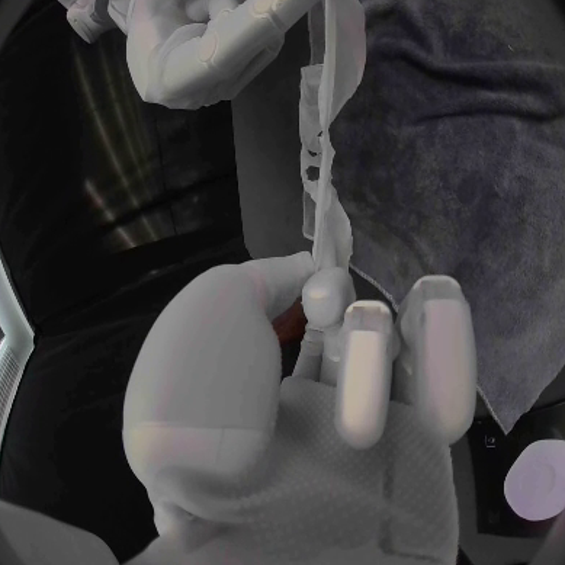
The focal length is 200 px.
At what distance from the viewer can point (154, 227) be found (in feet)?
3.223

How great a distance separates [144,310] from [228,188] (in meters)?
0.756

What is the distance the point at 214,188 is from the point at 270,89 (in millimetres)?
834

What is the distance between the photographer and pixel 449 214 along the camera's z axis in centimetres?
11.3

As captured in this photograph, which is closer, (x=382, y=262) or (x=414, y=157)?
(x=414, y=157)

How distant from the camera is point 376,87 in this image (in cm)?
13.1

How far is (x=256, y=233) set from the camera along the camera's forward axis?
48.9cm

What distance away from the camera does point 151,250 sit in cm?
104.8

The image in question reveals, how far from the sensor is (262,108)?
31.2 cm

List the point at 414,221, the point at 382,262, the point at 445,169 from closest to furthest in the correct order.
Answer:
the point at 445,169 < the point at 414,221 < the point at 382,262

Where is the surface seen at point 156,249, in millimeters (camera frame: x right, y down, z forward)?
(-770, -169, 1056)

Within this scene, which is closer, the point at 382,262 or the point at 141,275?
the point at 382,262

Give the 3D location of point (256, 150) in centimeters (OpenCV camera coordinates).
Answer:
(-5.4, -22.1, 37.7)

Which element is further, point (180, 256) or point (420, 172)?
point (180, 256)

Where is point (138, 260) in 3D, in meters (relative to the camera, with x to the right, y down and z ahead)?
(-0.896, -0.116, 1.038)

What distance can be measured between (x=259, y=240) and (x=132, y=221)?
90.3cm

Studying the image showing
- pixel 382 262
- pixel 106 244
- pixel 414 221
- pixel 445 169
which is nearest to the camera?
pixel 445 169

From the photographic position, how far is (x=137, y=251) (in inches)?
39.59

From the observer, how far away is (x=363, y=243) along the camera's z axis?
7.74 inches

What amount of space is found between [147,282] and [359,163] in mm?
1303

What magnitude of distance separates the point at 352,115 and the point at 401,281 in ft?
0.454

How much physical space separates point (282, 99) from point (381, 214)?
0.216m

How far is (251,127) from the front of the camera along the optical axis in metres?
0.366
